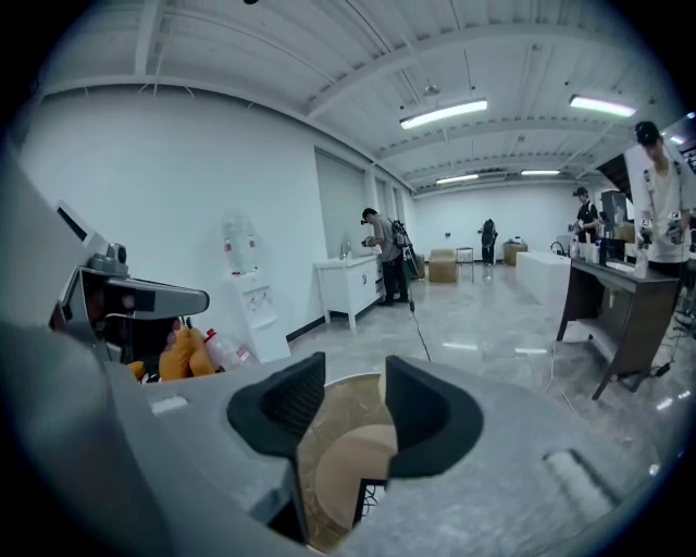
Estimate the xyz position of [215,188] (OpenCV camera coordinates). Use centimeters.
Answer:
(-122.2, -75.6, 112.4)

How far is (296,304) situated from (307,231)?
904 mm

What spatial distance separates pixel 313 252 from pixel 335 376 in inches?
57.22

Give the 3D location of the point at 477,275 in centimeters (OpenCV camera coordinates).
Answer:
(301.6, 5.2, 345.4)

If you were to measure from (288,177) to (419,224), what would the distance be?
490.2cm

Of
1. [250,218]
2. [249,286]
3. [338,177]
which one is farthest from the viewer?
[338,177]

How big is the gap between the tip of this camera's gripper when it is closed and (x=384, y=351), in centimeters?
154.8

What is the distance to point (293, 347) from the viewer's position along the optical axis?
1.67 m

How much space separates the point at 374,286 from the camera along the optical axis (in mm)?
2361

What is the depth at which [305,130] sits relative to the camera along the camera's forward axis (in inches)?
72.98

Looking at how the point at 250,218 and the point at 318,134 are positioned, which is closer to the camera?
the point at 250,218

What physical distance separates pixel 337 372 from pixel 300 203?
187.0 centimetres

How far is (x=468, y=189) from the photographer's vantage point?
14.278 feet

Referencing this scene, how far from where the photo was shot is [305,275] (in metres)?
1.97

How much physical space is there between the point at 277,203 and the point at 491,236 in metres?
5.06

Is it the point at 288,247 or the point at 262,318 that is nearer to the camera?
the point at 262,318

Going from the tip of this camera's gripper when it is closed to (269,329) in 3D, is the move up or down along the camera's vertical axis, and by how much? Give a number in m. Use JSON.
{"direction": "down", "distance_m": 0.427}

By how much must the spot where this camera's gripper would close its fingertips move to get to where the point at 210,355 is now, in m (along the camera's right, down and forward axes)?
(-1.093, 0.576, 0.856)

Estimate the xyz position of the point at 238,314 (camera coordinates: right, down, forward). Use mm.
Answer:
(-981, 354, 1231)

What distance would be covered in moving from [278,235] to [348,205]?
166.2 centimetres

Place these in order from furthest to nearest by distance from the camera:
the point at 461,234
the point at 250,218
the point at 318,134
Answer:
the point at 461,234 > the point at 318,134 > the point at 250,218

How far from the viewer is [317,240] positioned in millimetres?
2125

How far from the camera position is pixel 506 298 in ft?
6.64

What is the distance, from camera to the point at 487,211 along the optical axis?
13.654 feet

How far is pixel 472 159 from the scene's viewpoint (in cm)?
318.0

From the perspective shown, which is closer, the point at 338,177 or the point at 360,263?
the point at 360,263

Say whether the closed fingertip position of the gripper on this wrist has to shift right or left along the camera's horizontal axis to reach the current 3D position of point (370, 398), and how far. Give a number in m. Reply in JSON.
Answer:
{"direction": "right", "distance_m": 0.078}
